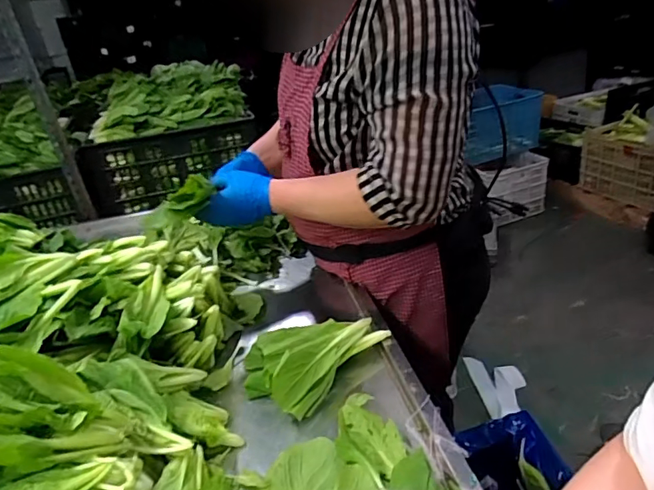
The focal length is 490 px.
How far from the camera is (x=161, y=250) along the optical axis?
0.778 meters

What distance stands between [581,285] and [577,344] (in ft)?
1.260

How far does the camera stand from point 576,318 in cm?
191.2

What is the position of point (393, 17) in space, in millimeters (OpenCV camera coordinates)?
(80, -271, 583)

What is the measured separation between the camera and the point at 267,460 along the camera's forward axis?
1.906 ft

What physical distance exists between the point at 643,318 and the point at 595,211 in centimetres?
76.8

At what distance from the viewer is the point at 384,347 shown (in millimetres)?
718

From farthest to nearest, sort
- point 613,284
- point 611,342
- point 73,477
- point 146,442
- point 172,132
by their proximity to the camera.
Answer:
point 613,284, point 611,342, point 172,132, point 146,442, point 73,477

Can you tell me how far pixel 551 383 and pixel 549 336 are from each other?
0.815 ft

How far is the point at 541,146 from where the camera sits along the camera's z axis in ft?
8.557

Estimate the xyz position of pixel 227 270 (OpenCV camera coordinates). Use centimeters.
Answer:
(-19.3, 5.1, 97.4)

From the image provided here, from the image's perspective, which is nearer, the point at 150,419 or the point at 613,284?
the point at 150,419

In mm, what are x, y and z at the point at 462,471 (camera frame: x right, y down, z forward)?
(140, 235, 504)

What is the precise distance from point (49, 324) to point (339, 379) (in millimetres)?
374

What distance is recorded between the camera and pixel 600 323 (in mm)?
1865

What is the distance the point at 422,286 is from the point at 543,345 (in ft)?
4.012

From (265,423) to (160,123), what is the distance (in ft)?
3.313

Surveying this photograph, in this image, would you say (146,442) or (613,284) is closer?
(146,442)

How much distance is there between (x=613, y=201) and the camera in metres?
2.372

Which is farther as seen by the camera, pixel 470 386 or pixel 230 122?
pixel 470 386

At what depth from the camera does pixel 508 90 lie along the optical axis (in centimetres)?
254.2

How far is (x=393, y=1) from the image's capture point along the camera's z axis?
0.580 m

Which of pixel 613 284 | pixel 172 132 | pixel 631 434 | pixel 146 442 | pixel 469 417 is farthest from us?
pixel 613 284
